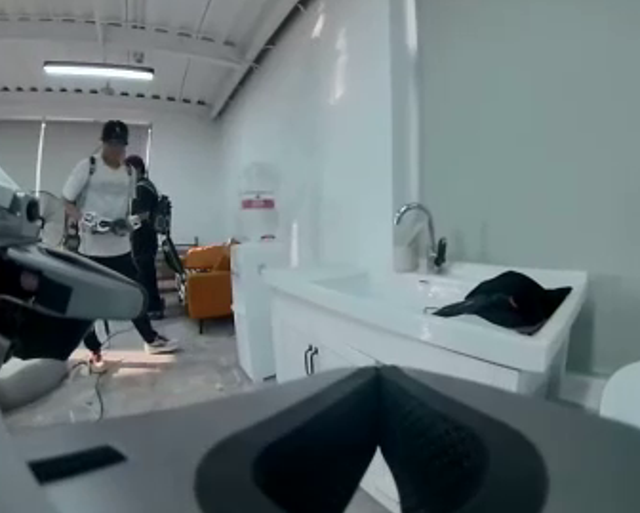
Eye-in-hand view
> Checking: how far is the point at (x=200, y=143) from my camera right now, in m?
about 4.337 metres
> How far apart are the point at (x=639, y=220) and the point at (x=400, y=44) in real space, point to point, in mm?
about 1309 millimetres
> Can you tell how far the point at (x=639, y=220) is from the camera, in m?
about 0.534 metres
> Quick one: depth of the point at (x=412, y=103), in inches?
about 48.8 inches
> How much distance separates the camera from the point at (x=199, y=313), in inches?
about 100.4 inches
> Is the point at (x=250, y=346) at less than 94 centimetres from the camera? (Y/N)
N
